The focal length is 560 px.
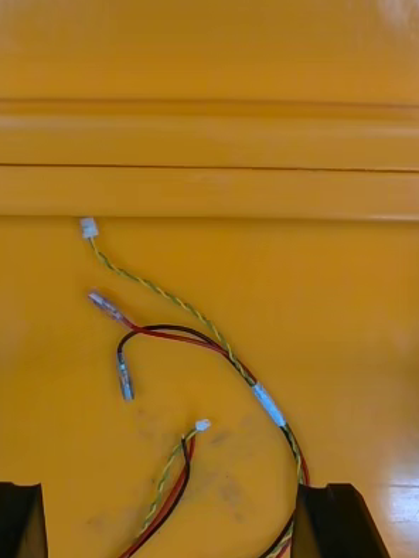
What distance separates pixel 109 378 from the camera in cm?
25.2

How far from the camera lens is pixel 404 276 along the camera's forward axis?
0.246 metres

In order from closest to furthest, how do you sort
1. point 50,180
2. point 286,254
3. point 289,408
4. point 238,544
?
point 50,180 < point 286,254 < point 289,408 < point 238,544

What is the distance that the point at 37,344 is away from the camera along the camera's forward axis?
0.246 meters

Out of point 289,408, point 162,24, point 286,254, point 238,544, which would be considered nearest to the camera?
point 162,24

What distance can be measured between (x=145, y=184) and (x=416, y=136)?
0.266 feet

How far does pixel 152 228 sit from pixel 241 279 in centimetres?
4.4

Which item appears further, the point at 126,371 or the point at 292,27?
the point at 126,371

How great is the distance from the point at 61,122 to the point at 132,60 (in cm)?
6.8

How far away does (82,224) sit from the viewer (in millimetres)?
230

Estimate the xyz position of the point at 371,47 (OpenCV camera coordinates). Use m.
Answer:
(0.064, -0.091, 0.216)

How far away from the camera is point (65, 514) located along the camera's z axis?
10.71 inches

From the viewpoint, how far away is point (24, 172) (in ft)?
0.530

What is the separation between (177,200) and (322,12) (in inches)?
4.17

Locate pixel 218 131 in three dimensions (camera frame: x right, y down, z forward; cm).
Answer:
(0.3, -4.3, 16.1)

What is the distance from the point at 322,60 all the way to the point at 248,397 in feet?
0.484

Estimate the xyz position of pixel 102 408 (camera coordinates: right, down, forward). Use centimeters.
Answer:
(-4.9, 5.8, 25.6)

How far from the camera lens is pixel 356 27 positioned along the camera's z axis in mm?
213

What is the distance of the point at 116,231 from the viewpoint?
23.3cm

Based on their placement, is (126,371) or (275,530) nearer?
(126,371)

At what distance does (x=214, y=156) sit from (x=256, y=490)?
17.5 cm

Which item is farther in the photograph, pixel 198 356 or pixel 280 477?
pixel 280 477

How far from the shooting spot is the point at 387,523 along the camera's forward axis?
11.15 inches
